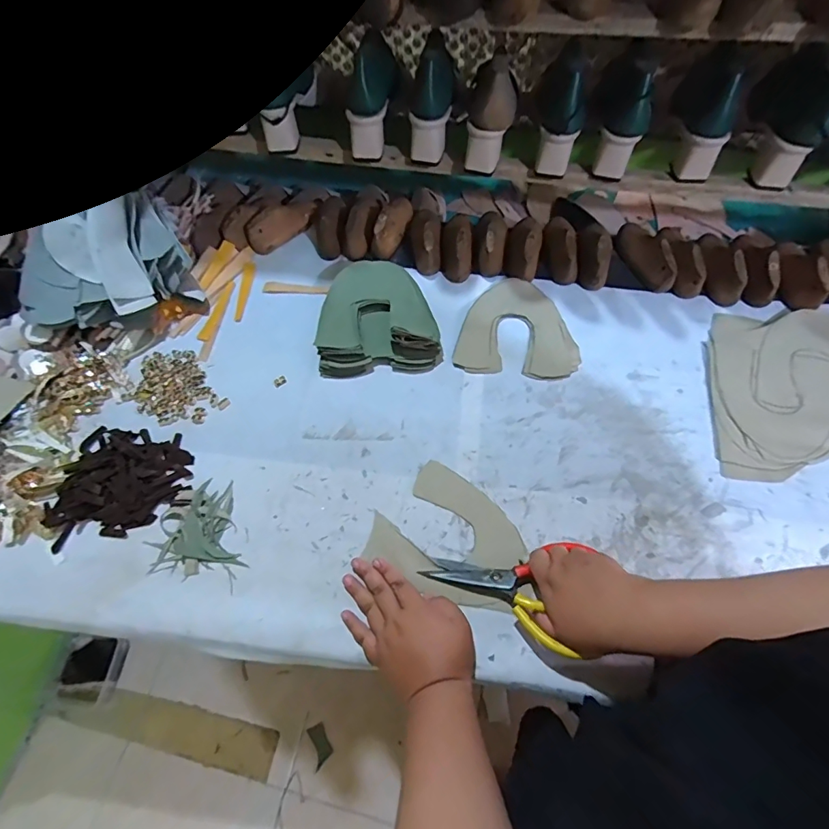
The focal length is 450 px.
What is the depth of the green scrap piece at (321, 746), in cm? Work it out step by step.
Edges: (309, 726), (320, 769)
Real size ≈ 10.6 cm
Size in pixels = √((320 - 309)² + (769 - 726)²) = 44 px
Distance = focal length · real size / size in pixels = 450 · 10.6 / 44 = 108.4 cm
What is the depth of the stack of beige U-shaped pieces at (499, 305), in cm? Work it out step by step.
Edges: (452, 355), (580, 355)
Real size ≈ 18.9 cm
Size in pixels = 580 - 452 = 128 px
Distance = focal length · real size / size in pixels = 450 · 18.9 / 128 = 66.4 cm
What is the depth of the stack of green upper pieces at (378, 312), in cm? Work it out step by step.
Edges: (315, 336), (440, 336)
Real size ≈ 18.4 cm
Size in pixels = 440 - 315 = 125 px
Distance = focal length · real size / size in pixels = 450 · 18.4 / 125 = 66.2 cm
